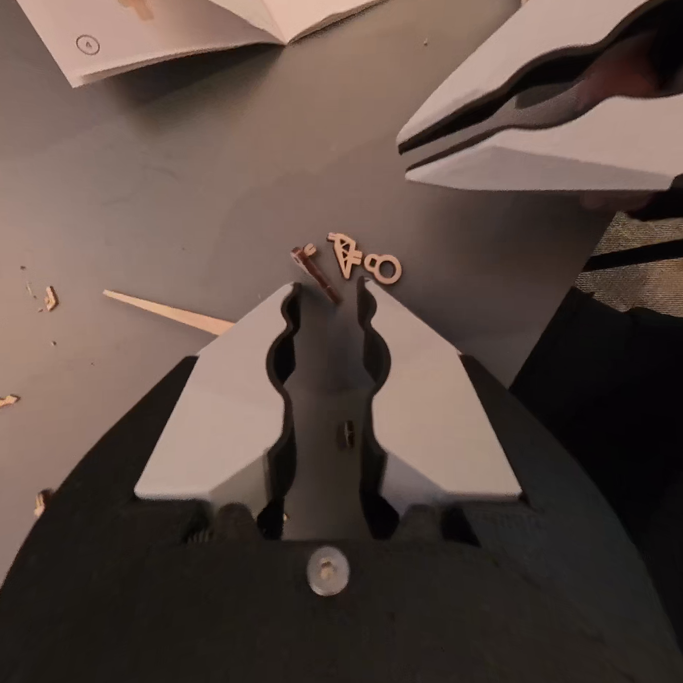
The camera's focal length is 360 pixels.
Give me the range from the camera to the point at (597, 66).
0.11 meters
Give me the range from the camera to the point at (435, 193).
0.17 meters
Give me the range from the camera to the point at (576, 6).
0.08 meters
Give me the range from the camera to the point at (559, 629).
0.05 meters
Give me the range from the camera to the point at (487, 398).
0.08 meters
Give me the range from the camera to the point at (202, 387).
0.08 meters
